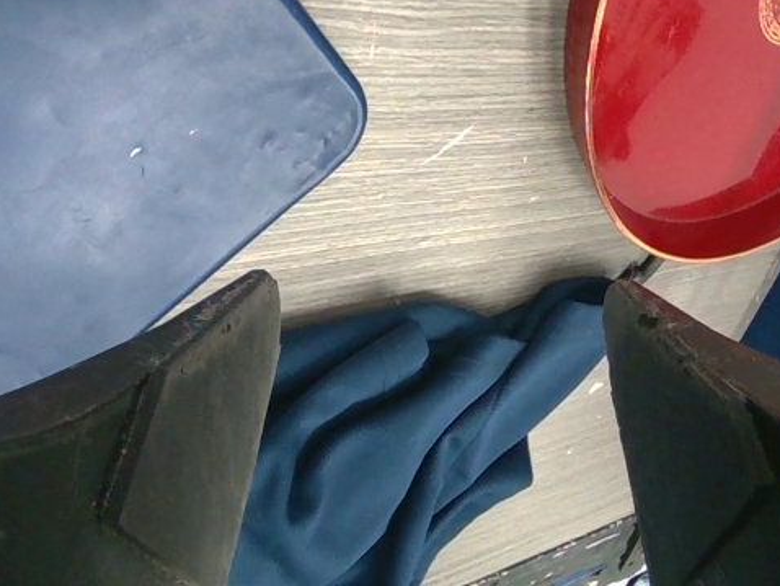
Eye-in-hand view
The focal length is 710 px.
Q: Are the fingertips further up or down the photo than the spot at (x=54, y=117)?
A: down
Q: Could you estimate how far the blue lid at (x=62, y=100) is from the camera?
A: 7.7 inches
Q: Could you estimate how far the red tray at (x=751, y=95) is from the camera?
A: 14.2 inches
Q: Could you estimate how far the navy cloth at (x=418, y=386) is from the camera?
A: 12.2 inches
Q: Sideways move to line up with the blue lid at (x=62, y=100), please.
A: 4.1 inches left
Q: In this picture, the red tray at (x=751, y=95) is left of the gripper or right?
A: right
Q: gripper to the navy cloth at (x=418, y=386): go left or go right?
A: left
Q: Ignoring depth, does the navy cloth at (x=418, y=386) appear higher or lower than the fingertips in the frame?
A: lower
